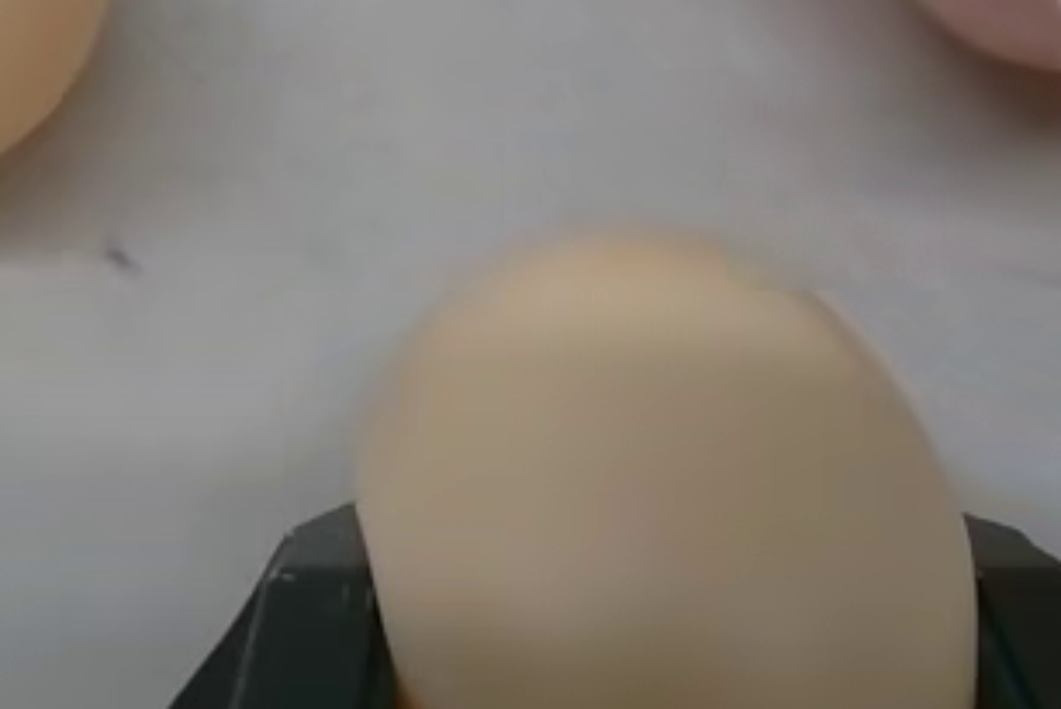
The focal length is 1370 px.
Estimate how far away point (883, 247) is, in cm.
11.1
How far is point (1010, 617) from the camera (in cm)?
7.6
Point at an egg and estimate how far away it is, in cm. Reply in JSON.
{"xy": [661, 523], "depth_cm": 7.1}
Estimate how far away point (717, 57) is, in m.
0.116
